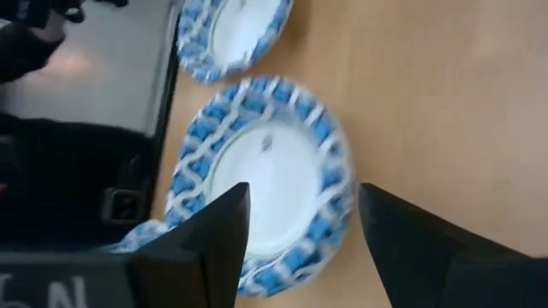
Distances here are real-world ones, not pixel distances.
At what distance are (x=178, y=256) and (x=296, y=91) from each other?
0.184 m

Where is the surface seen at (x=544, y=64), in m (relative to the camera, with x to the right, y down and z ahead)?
(0.164, -0.054, 0.167)

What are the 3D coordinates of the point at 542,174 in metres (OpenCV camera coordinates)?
(0.156, 0.012, 0.160)

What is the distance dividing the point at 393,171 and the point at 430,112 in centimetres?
5.0

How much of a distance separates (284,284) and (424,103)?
0.165 meters

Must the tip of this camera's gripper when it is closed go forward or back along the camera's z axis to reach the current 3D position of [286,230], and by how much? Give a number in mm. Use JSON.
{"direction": "forward", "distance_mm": 123}

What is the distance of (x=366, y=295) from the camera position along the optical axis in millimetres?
208

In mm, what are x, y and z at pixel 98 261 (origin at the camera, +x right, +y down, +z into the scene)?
(-22, 13, 34)

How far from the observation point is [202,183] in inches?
11.63

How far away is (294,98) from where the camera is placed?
8.72 inches

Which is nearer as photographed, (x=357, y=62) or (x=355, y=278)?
(x=355, y=278)

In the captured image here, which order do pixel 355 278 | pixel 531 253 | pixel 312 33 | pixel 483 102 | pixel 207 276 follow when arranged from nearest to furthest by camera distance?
pixel 207 276 < pixel 531 253 < pixel 483 102 < pixel 355 278 < pixel 312 33

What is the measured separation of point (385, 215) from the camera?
0.278ft

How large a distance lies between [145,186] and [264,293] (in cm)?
28.8

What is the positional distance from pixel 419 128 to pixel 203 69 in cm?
23.4

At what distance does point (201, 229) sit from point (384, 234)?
2.08 inches

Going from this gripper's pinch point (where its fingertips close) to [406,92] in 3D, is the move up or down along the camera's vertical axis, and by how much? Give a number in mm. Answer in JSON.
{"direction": "up", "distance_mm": 65}

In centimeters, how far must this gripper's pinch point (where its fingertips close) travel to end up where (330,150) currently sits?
8.8

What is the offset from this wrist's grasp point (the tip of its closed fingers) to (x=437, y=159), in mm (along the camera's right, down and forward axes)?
(105, -14, 85)

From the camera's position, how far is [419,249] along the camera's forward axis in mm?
68

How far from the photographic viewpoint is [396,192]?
206 mm

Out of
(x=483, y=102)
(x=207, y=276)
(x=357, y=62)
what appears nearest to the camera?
(x=207, y=276)

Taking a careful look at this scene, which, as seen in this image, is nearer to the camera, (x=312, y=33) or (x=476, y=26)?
(x=476, y=26)

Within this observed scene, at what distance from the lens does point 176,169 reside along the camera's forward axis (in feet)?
0.955

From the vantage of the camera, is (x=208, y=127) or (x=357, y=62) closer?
(x=357, y=62)

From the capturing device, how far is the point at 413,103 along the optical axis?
20.9 cm

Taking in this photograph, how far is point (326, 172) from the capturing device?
185mm
